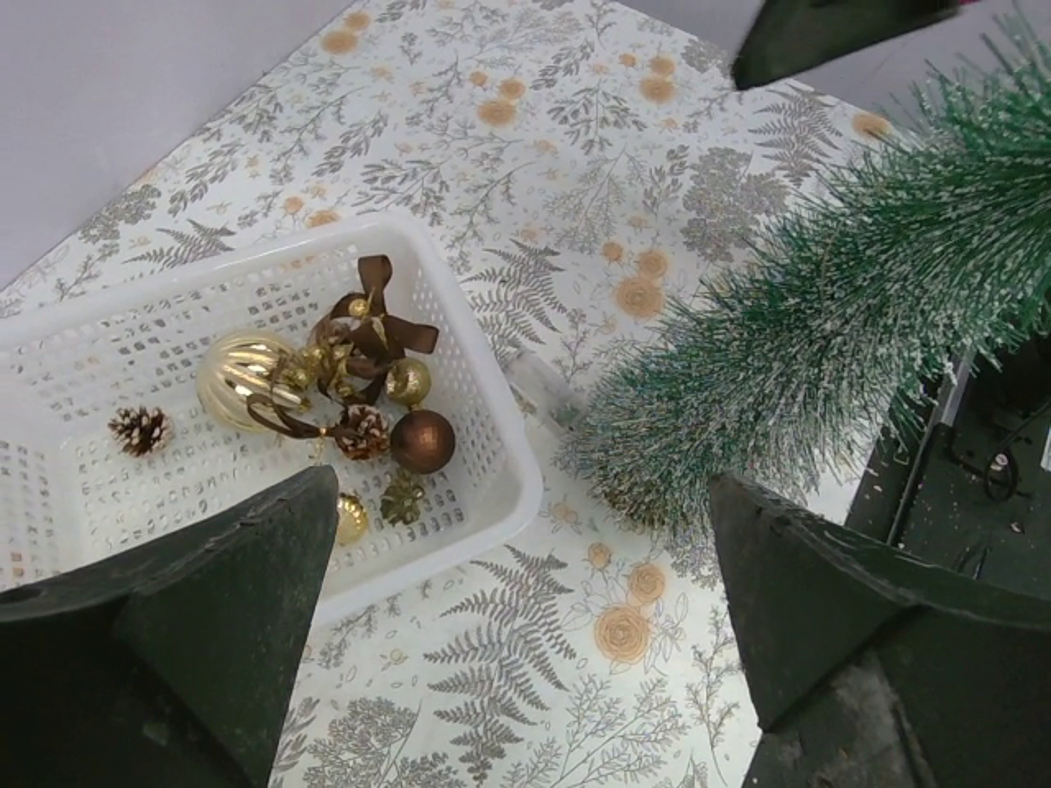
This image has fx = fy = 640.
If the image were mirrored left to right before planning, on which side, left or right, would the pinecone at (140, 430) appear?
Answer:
Right.
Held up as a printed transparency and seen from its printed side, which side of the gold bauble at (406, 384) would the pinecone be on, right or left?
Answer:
Left.
